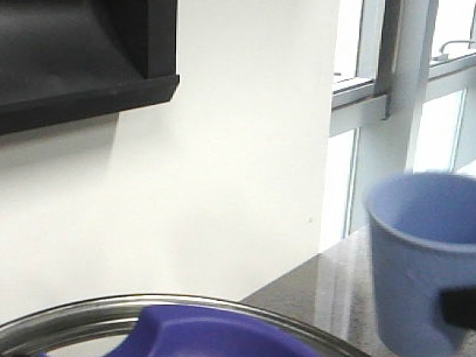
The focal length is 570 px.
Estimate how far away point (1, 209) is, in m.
0.466
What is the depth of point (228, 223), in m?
0.702
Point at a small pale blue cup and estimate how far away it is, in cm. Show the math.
Pixel: (445, 230)
Edges: (378, 331), (469, 177)
Size in pixels = √((469 - 378)² + (331 - 177)²) = 179 px
Actual size ≈ 11.2 cm
Distance from the camera = focal length · actual size / size in pixels = 570 · 11.2 / 179 = 35.7 cm
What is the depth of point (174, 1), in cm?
44.8
